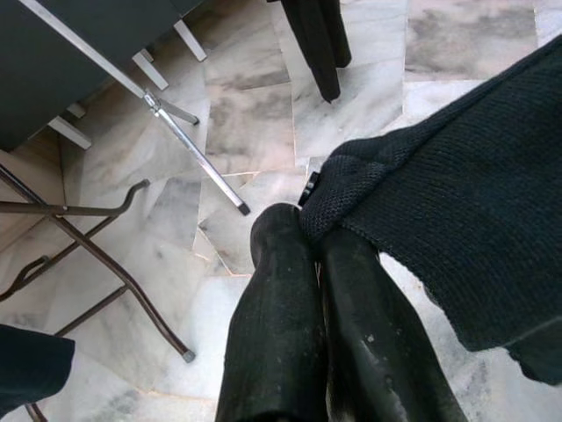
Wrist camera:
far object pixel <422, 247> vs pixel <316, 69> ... Pixel <316, 69>
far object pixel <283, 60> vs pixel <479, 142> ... Pixel <283, 60>
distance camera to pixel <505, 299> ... 6.5 centimetres
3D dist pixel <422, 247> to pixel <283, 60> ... 122.7 centimetres
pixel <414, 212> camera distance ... 7.4 centimetres
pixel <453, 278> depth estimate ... 6.8 centimetres
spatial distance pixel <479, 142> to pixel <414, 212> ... 1.9 centimetres
